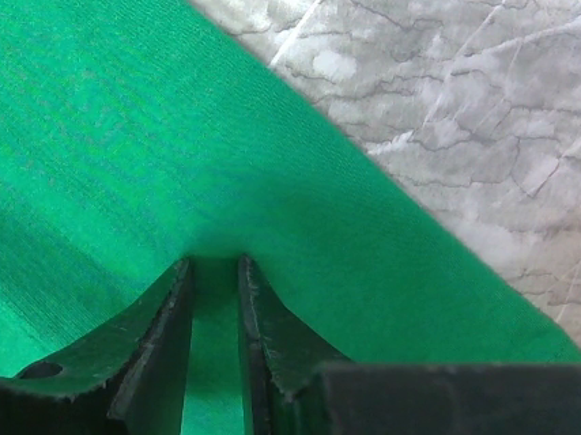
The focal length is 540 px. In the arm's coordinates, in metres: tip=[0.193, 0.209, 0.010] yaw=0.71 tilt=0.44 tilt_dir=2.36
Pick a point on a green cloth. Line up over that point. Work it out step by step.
Green cloth: at (23, 128)
Going straight down, the gripper lands at: (214, 268)
Offset right in the picture ≈ -0.048 m
Offset up in the picture ≈ 0.041 m
Picture right, in the arm's axes = (cos(yaw), sin(yaw)) = (cos(0.71), sin(0.71)) = (0.758, 0.652)
Picture up, in the arm's axes = (-sin(yaw), cos(yaw)) = (-0.652, 0.758)
Move = offset right * picture right + offset up * picture up = -0.048 * (0.758, 0.652) + 0.041 * (-0.652, 0.758) = (-0.063, 0.000) m
Target = tip + move = (0.193, 0.209) + (-0.063, 0.000) = (0.130, 0.209) m
Length of the move = sqrt((-0.063)^2 + 0.000^2) = 0.063 m
Lined up already (within 0.02 m)? 0.063 >= 0.02, so no
